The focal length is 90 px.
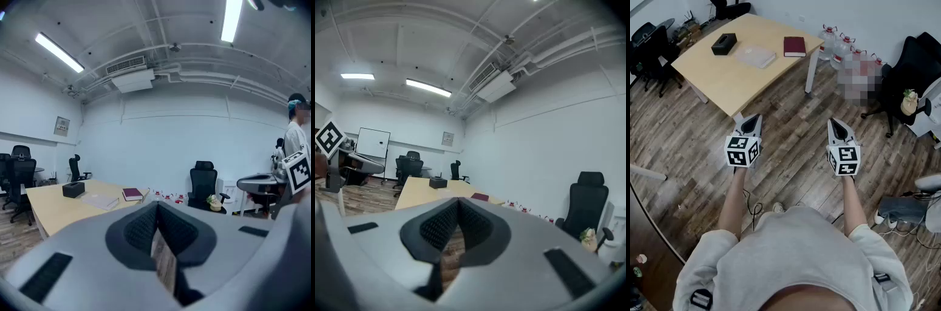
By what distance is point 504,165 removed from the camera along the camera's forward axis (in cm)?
197.6

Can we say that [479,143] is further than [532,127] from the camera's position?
Yes

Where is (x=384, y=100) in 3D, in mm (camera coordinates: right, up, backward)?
(-3104, 2050, -2127)

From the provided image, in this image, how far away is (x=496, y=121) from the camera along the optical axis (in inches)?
92.70

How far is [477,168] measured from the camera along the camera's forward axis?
2.738 metres

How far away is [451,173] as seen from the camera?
12.077 feet

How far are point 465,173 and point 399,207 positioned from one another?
9.542 feet

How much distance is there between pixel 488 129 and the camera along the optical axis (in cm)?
261.1

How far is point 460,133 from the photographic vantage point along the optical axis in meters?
3.844

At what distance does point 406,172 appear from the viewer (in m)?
1.717

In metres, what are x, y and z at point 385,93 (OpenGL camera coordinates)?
(-2.917, 2.190, -2.006)

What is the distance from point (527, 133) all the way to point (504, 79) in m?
1.172

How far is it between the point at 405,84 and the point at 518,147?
367.1 cm

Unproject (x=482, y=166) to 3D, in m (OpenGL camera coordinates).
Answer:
(0.340, -0.320, -2.597)

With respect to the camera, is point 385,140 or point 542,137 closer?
point 542,137

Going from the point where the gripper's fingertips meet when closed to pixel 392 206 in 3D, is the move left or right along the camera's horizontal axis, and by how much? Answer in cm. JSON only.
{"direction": "left", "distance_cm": 150.7}

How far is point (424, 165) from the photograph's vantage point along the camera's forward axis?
3138 millimetres

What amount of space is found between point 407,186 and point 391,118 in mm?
3060

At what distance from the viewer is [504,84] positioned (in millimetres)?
1604

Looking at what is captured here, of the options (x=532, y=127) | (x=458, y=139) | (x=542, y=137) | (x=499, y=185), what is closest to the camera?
(x=542, y=137)

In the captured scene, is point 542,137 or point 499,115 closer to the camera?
point 542,137

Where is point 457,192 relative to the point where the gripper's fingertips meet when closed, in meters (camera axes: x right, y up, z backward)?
(-0.128, -0.387, -0.925)

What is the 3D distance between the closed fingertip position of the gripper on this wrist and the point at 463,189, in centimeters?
117.0

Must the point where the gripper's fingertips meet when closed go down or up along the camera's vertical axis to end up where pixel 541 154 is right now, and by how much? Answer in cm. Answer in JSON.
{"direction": "up", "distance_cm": 6.8}

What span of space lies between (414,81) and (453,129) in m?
2.317

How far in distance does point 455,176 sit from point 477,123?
1.958m

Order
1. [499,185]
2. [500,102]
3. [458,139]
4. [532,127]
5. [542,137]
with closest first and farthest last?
[542,137]
[532,127]
[499,185]
[500,102]
[458,139]
